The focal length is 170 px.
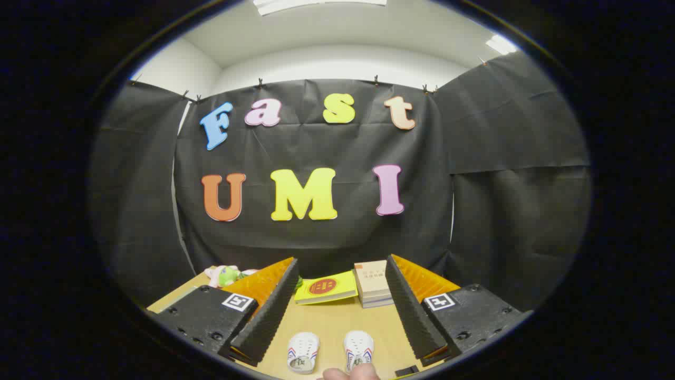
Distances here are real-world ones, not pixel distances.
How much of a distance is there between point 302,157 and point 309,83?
2.016 ft

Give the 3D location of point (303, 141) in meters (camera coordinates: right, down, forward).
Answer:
(-0.220, -0.330, 0.907)

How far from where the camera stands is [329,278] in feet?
2.219

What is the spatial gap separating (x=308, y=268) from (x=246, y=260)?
0.380 meters

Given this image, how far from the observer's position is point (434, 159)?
96.1 centimetres

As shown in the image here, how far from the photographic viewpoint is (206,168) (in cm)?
79.4

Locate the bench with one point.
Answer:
(333, 322)

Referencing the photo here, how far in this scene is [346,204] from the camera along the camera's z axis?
907mm

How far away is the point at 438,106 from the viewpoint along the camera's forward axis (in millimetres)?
954

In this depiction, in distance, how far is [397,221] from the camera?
937 mm

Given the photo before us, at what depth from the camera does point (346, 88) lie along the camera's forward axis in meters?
0.925

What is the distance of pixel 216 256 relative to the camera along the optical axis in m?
0.766

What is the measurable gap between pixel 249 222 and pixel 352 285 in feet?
2.132

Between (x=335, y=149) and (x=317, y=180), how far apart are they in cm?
22.5

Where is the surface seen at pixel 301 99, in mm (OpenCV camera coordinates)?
(-257, -666, 894)
